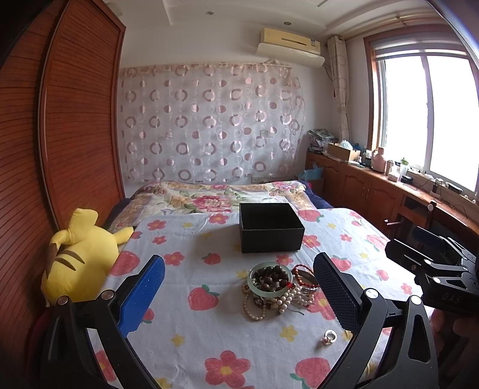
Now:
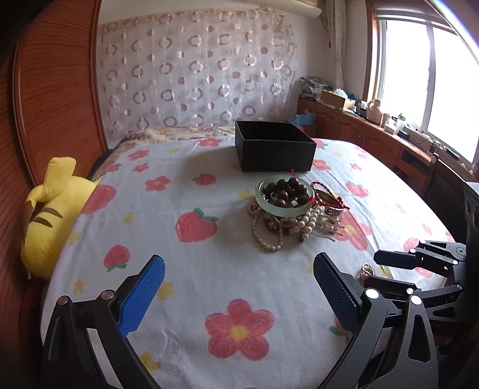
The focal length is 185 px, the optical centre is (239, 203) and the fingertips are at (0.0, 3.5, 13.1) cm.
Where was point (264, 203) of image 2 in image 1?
[253, 287]
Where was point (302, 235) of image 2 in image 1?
[280, 309]
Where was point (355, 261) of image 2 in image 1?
[321, 329]
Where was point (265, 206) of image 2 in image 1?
[253, 289]
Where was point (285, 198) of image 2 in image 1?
[270, 282]
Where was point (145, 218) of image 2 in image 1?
[164, 287]
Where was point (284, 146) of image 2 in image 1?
[277, 233]
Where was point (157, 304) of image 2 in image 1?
[172, 348]
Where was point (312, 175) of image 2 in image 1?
[301, 253]
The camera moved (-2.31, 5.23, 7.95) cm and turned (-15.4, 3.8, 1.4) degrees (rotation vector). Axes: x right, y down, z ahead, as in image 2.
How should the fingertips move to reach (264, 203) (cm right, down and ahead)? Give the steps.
Match in image 1: (253, 287)
Lens distortion: too large to triangulate
Depth ≈ 19.9 cm
Right of the camera = (x - centre x) * depth / focal length = (264 - 239) * 19.9 / 185 = 2.7 cm
Down from the camera = (y - centre y) * depth / focal length = (203 - 203) * 19.9 / 185 = 0.0 cm
From the fingertips = (right, down, depth) - fingertips = (2.7, 0.0, 19.9) - (0.0, 3.5, 13.1) = (2.7, -3.5, 6.8) cm
Between the fingers? no
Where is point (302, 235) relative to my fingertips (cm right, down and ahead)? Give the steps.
Match in image 1: (280, 309)
Lens distortion: too large to triangulate
Depth ≈ 18.9 cm
Right of the camera ≈ 6.8 cm
Down from the camera ≈ 3.4 cm
From the fingertips = (right, down, depth) - fingertips = (6.8, 3.4, 18.9) - (0.0, 3.5, 13.1) = (6.8, -0.1, 5.8) cm
Between the fingers? no
